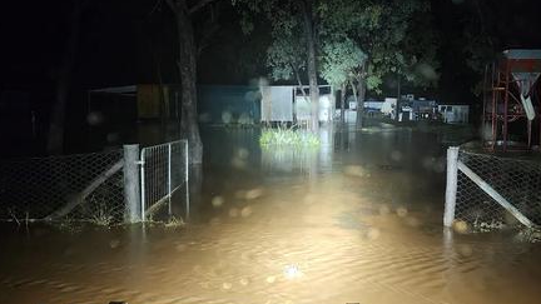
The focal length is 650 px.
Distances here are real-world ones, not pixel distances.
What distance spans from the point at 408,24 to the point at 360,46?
3.62 m

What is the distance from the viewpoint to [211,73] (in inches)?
2042

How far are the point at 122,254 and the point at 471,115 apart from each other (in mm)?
42315

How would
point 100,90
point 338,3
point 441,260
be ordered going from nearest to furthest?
1. point 441,260
2. point 338,3
3. point 100,90

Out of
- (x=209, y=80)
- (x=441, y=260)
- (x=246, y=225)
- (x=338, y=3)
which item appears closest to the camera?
(x=441, y=260)

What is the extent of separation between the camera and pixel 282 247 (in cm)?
940

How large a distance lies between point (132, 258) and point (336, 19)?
2815 centimetres

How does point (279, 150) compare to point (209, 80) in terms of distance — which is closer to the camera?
point (279, 150)

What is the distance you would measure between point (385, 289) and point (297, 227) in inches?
141

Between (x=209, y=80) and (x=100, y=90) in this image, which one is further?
(x=209, y=80)

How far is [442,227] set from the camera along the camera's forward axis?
10.8 metres

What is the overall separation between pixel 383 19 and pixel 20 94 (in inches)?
842

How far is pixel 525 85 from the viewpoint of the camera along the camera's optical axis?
20697mm

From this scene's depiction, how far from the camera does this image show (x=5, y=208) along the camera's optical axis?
39.6 feet

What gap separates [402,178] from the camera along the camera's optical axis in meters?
17.3

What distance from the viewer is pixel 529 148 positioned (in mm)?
21129

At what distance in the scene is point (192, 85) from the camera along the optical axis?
20.5m

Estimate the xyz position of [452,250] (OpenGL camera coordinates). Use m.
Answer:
(2.61, -1.42, -9.15)

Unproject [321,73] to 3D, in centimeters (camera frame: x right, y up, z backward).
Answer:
(326, 505, -4196)

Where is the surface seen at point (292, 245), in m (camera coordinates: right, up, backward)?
(0.32, -1.37, -9.48)

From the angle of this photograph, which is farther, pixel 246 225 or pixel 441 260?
pixel 246 225

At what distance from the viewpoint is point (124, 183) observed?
427 inches

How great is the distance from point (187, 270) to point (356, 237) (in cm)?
308
